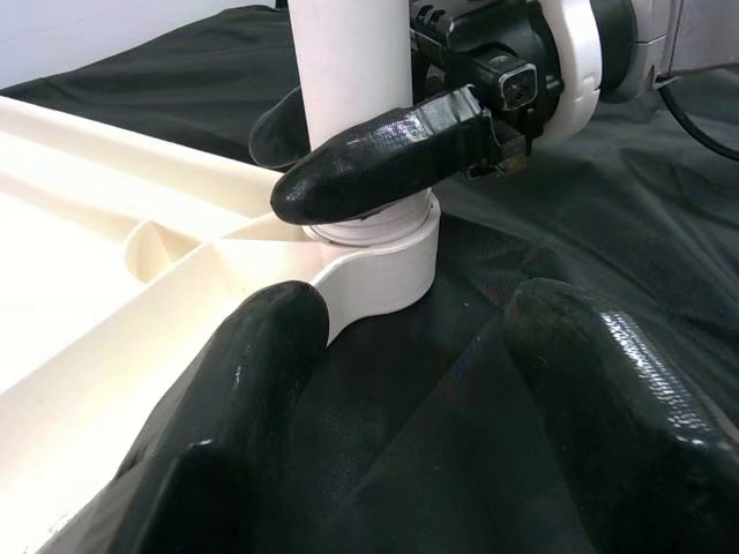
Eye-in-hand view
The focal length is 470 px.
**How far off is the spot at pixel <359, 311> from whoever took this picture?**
16.6 cm

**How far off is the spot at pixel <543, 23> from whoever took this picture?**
13.6 cm

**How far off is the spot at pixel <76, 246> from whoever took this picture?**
17.4 cm

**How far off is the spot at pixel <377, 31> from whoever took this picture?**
12.2 cm

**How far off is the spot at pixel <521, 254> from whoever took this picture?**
19.3 cm

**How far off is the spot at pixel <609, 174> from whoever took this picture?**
23.0 cm

